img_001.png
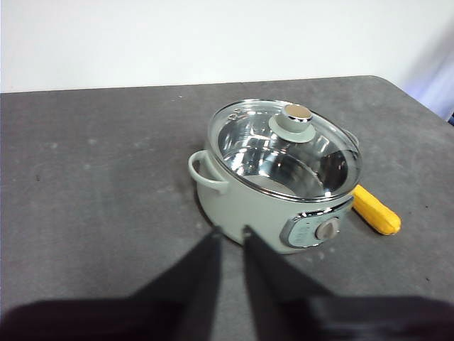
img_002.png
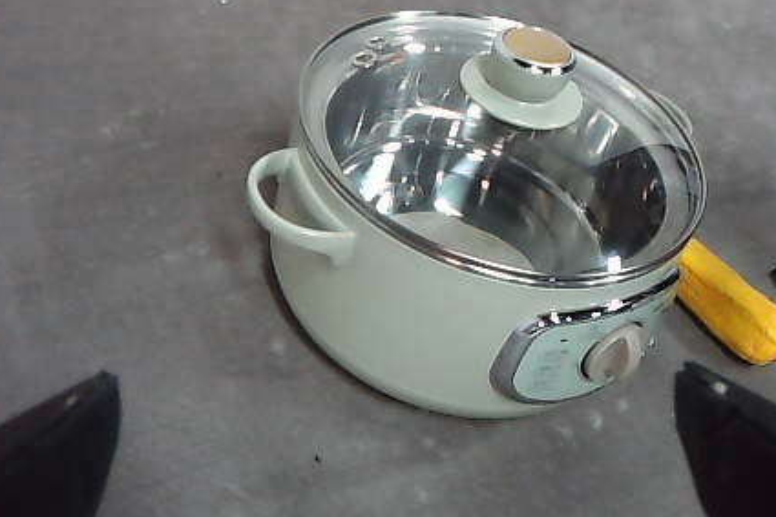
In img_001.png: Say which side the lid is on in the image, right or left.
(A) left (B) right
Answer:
(B)
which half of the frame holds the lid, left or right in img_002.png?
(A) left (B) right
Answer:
(B)
